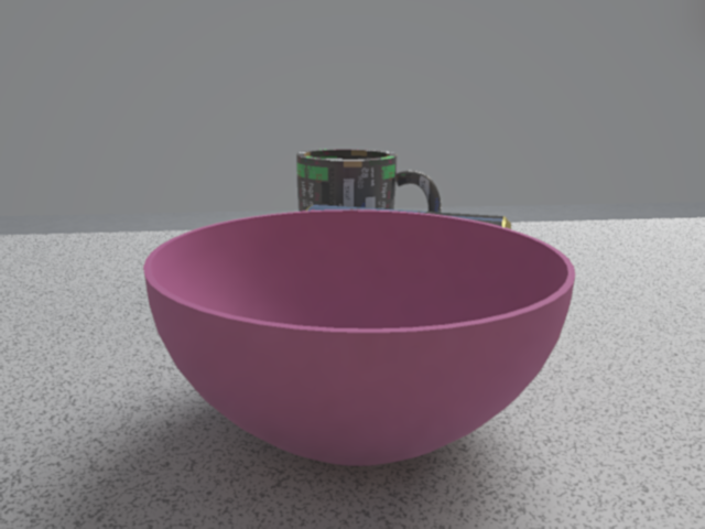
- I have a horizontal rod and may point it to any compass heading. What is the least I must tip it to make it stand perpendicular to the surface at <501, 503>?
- 90 deg.
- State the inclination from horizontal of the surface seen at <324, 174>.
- 90 deg.
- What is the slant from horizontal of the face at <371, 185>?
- 89 deg.
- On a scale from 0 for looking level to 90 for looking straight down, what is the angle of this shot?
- 17 deg.
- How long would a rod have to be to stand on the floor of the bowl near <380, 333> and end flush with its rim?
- 7.1 cm.
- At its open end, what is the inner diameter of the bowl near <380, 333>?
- 15.7 cm.
